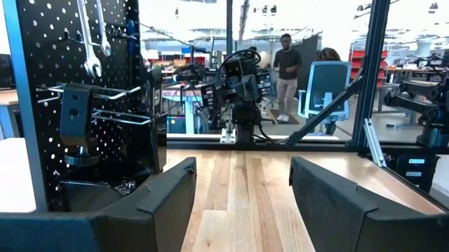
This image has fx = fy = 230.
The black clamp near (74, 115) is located 222 mm from the end effector's fingertips.
